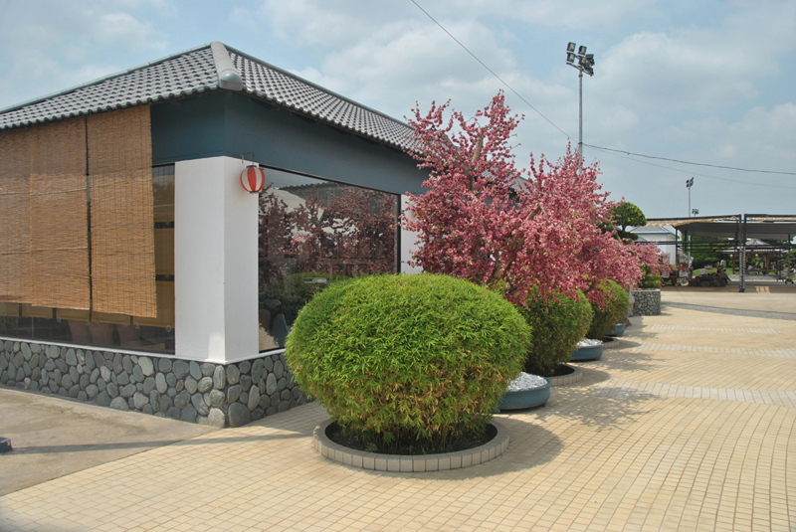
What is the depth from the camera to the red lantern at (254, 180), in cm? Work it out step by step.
Opposite edges: (253, 165), (253, 193)
Real size across the view ≈ 34.1 cm
Size in pixels = 193 - 165 = 28 px
Focal length ≈ 540 px
Distance = focal length · real size / size in pixels = 540 · 34.1 / 28 = 657.6 cm
